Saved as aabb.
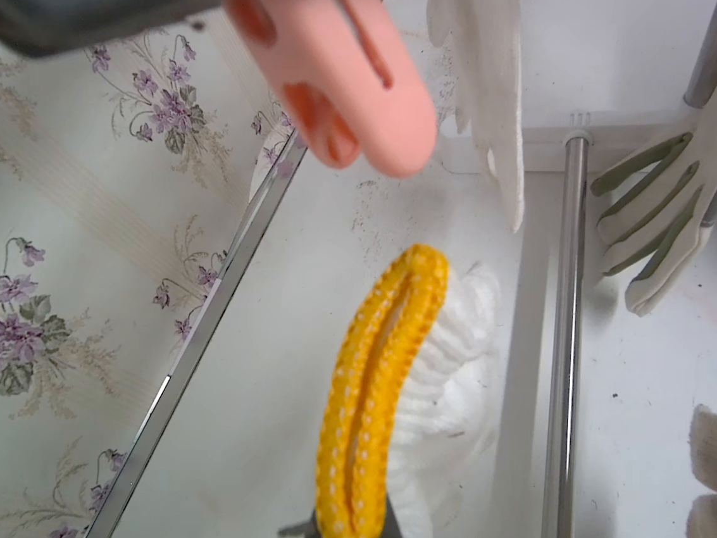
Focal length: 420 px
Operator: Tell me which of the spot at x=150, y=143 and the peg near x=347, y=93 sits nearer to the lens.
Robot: The peg near x=347, y=93
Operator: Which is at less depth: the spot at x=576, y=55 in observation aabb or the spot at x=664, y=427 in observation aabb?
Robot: The spot at x=664, y=427 in observation aabb
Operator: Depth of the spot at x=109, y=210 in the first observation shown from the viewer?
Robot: 365 mm
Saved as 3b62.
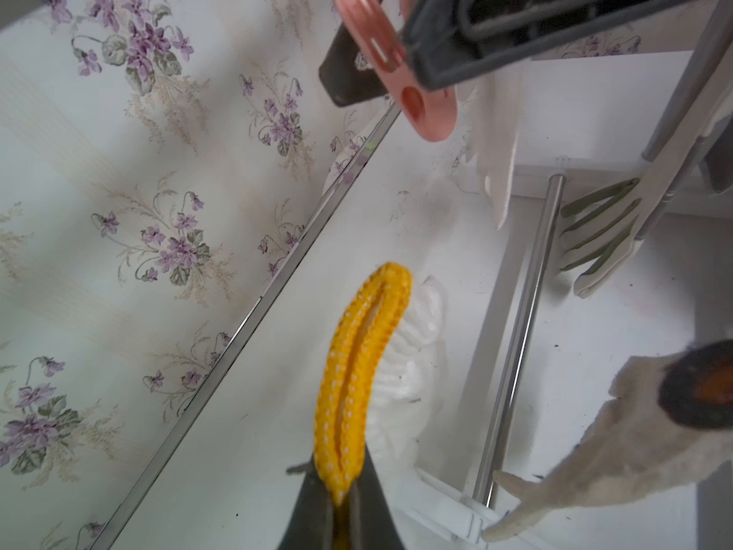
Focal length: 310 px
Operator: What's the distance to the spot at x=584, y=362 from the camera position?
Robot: 304 mm
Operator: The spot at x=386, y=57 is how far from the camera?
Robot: 102 mm
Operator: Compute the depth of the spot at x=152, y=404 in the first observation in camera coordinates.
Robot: 406 mm
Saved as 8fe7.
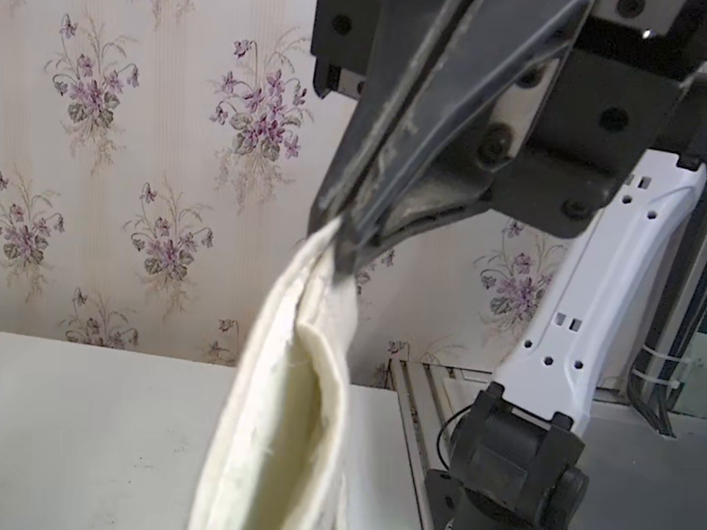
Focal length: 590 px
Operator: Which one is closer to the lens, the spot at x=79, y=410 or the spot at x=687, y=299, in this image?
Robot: The spot at x=79, y=410
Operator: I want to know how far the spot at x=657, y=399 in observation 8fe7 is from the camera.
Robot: 807 mm
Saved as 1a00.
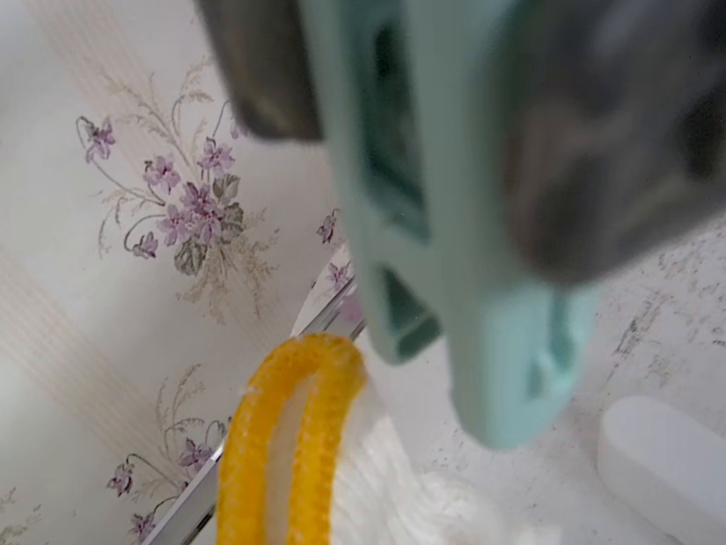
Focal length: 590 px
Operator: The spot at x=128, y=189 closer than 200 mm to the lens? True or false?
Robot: False
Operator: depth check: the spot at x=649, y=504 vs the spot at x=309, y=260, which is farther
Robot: The spot at x=309, y=260
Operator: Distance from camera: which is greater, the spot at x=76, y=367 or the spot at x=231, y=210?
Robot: The spot at x=231, y=210
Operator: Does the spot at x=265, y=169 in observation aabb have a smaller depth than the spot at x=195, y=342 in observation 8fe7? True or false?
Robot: True
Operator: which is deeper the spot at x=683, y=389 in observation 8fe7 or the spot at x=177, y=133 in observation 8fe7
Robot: The spot at x=683, y=389 in observation 8fe7
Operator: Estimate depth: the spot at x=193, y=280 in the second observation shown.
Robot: 376 mm
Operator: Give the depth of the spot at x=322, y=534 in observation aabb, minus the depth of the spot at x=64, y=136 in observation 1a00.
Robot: -228 mm
